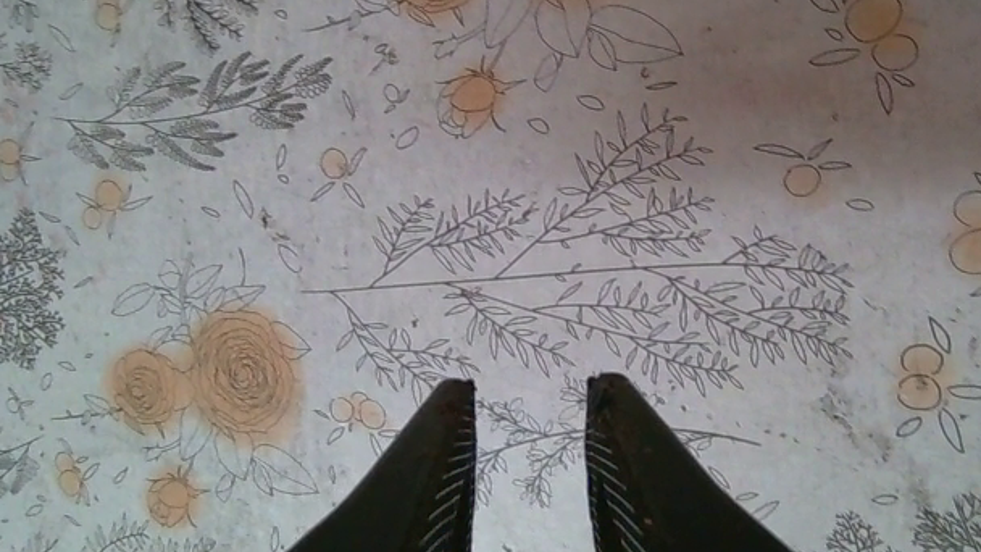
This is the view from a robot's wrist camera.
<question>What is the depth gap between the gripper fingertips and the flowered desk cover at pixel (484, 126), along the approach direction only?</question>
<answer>95 mm</answer>
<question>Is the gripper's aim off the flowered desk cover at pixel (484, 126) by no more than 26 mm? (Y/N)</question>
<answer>Y</answer>
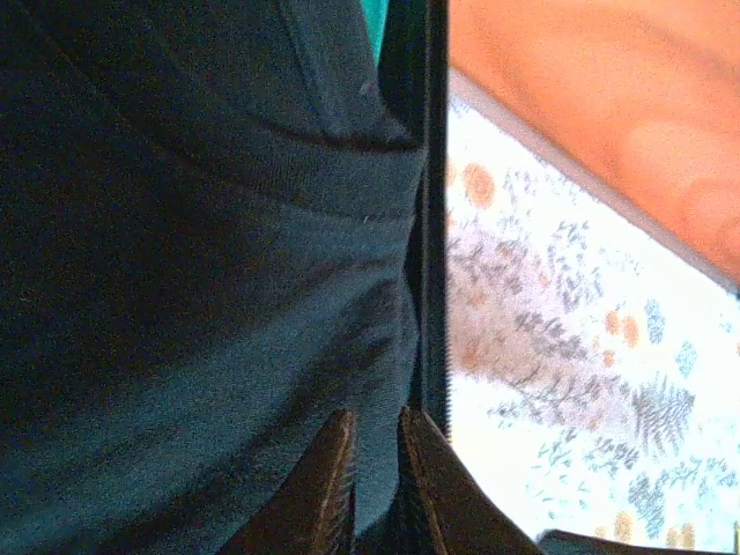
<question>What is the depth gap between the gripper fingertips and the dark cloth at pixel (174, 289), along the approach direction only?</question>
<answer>31 mm</answer>
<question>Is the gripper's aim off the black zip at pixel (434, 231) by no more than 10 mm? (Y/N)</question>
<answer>N</answer>
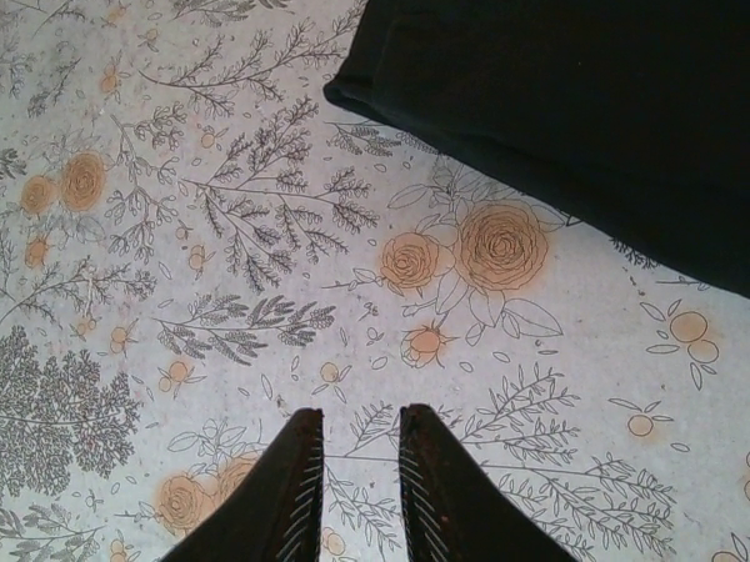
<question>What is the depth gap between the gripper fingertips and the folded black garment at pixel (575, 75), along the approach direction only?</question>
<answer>136 mm</answer>
